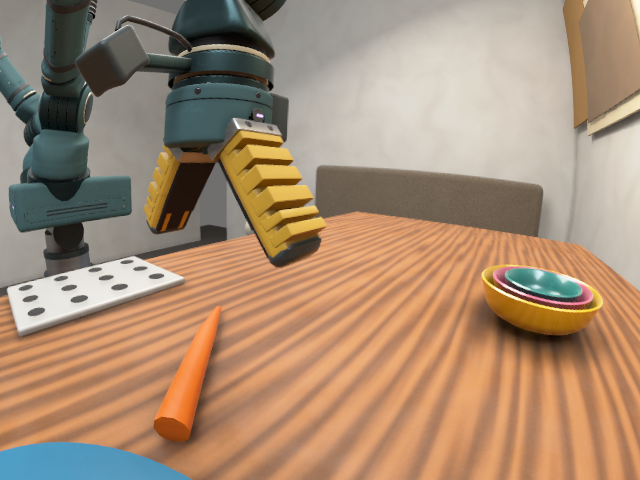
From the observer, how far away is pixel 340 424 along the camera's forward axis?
0.165m

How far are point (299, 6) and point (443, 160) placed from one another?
2177mm

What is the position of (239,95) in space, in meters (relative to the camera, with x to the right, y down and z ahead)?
(-0.044, -0.079, 0.154)

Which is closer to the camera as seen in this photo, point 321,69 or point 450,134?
point 450,134

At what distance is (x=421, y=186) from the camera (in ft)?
7.180

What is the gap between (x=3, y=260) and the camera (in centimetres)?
178.1

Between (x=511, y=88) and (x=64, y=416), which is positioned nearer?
(x=64, y=416)

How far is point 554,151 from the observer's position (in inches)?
69.40

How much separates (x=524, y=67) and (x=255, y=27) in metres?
2.531

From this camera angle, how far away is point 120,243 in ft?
9.661

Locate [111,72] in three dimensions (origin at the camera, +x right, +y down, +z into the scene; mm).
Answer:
(-88, -71, 97)

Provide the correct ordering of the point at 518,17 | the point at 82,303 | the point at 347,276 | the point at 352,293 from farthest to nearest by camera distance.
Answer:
the point at 518,17
the point at 347,276
the point at 352,293
the point at 82,303

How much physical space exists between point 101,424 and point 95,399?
0.026 m

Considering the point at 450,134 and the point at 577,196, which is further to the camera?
the point at 450,134

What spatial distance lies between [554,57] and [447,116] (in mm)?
1049

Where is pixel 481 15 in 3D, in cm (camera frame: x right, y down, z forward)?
(129.2, -179.6, 179.5)

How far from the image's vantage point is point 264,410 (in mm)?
173

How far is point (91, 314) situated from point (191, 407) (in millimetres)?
198

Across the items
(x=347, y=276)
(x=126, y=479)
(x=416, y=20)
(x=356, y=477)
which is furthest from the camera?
(x=416, y=20)

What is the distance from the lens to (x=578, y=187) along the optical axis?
1639 millimetres

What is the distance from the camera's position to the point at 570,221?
178.0 centimetres

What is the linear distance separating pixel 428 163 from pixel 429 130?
0.871ft

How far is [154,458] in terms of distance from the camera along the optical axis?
0.395 ft
